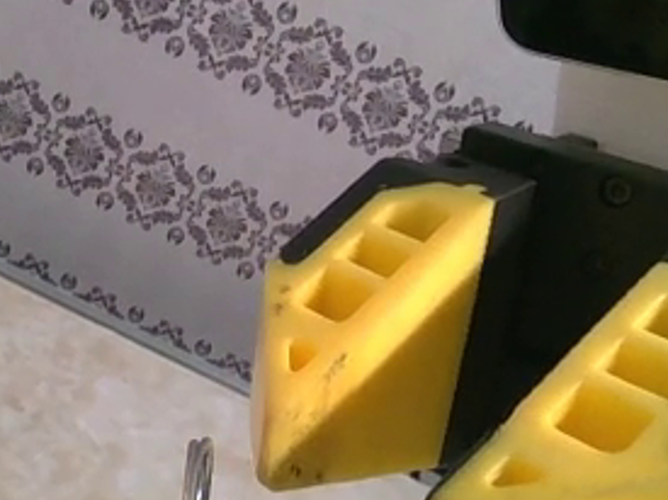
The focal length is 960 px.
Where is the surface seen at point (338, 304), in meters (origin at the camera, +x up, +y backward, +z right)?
(-0.009, -0.165, 0.000)

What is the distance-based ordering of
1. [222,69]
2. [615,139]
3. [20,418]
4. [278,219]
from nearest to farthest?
[615,139] → [20,418] → [222,69] → [278,219]

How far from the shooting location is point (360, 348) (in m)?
0.15

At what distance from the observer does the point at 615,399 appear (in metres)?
0.14

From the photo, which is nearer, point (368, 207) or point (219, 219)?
point (368, 207)

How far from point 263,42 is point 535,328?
1.611ft

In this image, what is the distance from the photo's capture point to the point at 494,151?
0.640 ft

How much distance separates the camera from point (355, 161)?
0.69 metres

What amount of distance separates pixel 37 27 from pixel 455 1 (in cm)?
28.8

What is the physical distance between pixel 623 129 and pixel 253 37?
0.49m

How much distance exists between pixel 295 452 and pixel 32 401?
0.45 metres

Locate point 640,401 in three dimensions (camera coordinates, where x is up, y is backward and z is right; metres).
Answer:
(-0.021, -0.138, 0.041)

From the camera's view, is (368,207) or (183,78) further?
(183,78)

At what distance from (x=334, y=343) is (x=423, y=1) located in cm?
52.4

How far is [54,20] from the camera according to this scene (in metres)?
0.66

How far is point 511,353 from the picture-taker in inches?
8.06

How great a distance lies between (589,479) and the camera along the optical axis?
0.13m

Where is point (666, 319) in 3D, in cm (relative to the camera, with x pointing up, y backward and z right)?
(-1.0, -15.4, 4.9)

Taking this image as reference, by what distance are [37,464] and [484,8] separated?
0.40 metres

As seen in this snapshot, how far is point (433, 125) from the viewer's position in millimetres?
677

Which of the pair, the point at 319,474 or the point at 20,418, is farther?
the point at 20,418

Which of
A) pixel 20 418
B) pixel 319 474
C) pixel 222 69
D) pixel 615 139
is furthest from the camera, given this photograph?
pixel 222 69

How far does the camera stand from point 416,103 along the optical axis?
2.202 ft
